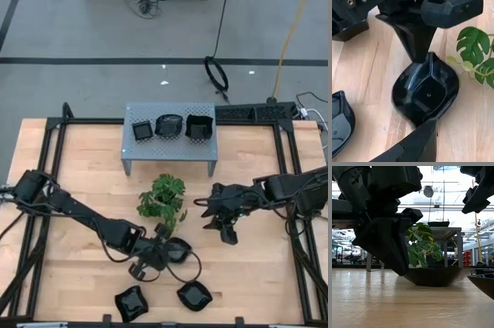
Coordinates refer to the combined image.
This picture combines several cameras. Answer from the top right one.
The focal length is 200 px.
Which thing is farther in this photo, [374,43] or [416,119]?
[374,43]

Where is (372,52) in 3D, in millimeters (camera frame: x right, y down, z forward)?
(-65, -48, 351)

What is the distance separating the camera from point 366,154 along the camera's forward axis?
0.274m

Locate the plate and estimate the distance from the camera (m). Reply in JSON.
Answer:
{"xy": [425, 96], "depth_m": 0.252}

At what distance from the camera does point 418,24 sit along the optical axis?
23.0cm

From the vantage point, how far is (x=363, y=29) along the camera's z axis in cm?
37.4

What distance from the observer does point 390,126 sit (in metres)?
0.279

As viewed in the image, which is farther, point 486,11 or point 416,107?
point 486,11

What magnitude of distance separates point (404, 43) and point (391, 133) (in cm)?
12.1

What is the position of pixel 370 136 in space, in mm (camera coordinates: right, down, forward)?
(-57, 76, 283)

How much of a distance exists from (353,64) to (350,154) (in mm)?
144

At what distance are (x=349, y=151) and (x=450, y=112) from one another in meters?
0.148

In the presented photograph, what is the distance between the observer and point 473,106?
251mm

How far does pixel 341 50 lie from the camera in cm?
37.6

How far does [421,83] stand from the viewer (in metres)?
0.261

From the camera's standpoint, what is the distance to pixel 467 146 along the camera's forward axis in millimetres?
232
